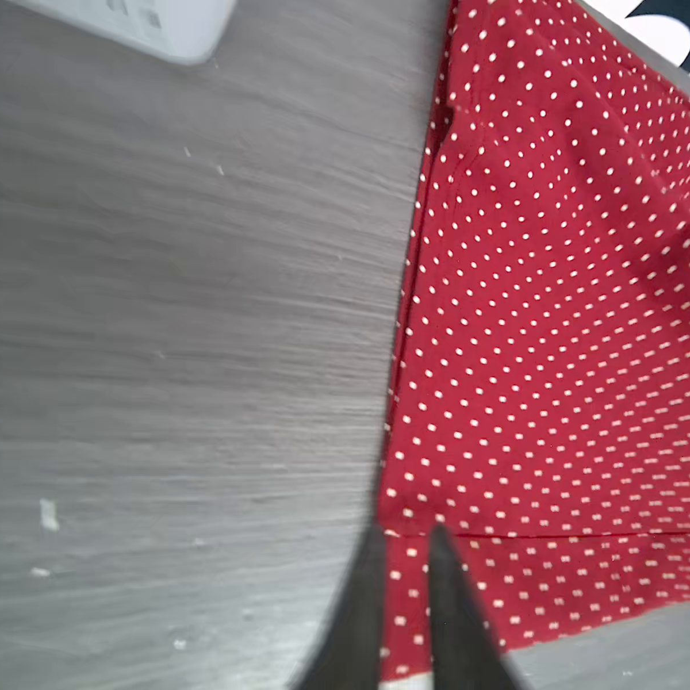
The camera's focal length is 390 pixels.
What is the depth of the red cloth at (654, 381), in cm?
27.7
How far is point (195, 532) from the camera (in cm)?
15.8
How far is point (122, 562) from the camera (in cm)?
14.7
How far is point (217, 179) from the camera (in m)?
0.181
